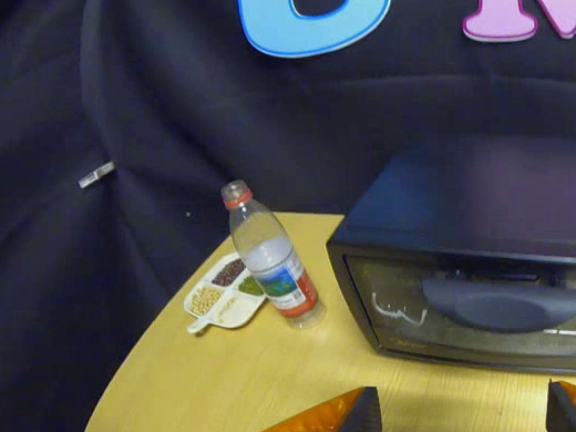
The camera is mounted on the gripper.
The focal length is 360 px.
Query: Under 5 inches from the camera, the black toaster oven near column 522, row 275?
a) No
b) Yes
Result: a
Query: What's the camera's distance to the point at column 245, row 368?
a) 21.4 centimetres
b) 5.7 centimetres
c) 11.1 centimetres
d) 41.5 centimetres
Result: d
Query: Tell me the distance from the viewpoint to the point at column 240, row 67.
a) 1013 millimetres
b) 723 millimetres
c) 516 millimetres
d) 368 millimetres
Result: b
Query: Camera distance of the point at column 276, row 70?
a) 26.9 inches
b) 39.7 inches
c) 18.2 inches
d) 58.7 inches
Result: a
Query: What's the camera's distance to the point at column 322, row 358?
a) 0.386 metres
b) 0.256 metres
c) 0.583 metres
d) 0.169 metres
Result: a
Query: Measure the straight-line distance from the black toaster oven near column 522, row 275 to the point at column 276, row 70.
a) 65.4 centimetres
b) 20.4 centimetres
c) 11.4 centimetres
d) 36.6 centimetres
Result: a
